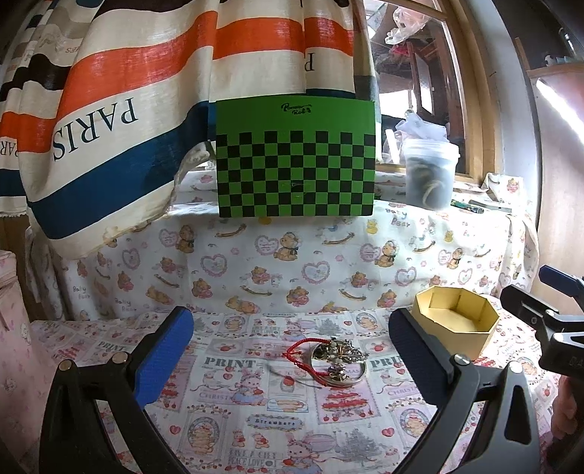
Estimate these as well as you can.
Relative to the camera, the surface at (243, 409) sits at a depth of 6.0 inches.
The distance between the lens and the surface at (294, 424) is 5.5 inches.
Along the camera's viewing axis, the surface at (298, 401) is 6.5 inches out.
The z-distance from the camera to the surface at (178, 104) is 9.3 inches.
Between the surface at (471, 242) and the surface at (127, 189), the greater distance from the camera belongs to the surface at (471, 242).
